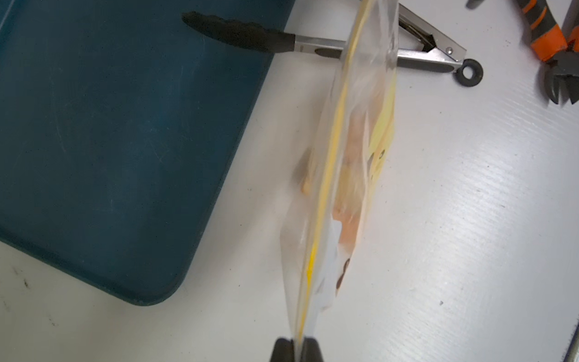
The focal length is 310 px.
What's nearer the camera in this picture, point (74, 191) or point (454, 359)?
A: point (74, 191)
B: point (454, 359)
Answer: B
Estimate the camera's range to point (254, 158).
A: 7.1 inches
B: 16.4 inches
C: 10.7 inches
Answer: C
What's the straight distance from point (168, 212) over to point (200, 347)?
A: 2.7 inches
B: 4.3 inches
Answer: B
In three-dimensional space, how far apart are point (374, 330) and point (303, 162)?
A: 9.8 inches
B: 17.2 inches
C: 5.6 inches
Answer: C
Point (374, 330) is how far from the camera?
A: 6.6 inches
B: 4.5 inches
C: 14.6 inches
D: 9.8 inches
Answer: D
